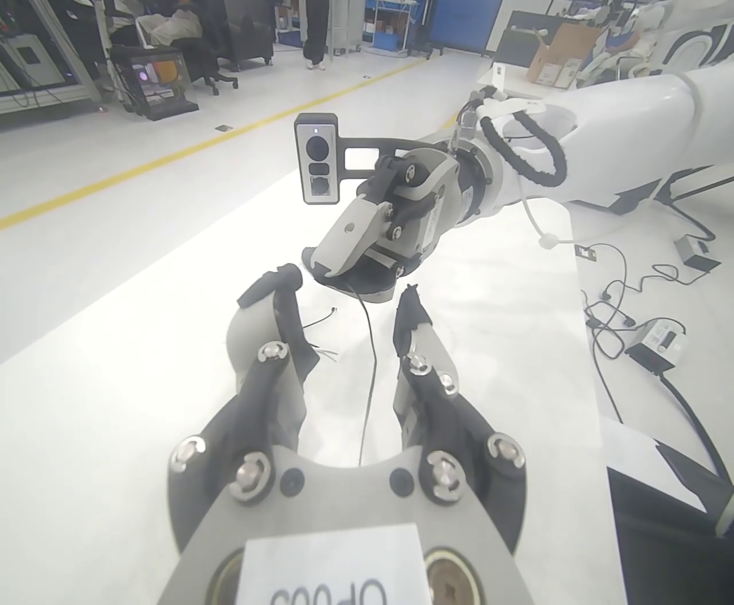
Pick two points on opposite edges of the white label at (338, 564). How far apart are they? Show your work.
Real span ≈ 3.3 cm
Endpoints: (242, 564), (424, 564)
Span in the image = 424 − 242 = 182 px
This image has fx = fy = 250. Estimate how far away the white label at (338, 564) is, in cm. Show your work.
Depth = focal length × real span / span in the image = 250 × 3.3 / 182 = 4.5 cm
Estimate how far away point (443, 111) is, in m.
3.088
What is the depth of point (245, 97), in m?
2.867
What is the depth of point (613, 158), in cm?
21.6
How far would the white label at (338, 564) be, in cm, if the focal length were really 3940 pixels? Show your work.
Depth = focal length × real span / span in the image = 3940 × 3.3 / 182 = 71.4 cm
